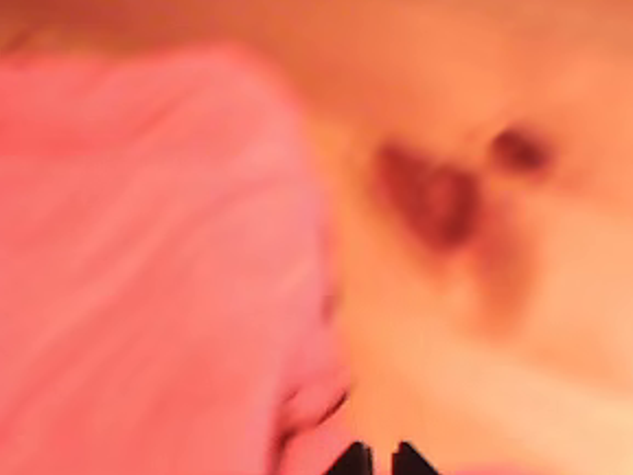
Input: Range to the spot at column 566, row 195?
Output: 0.269 meters
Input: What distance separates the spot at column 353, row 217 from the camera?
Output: 0.277 meters
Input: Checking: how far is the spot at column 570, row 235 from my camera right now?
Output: 0.264 meters
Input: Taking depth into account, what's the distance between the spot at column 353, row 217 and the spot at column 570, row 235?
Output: 0.059 meters
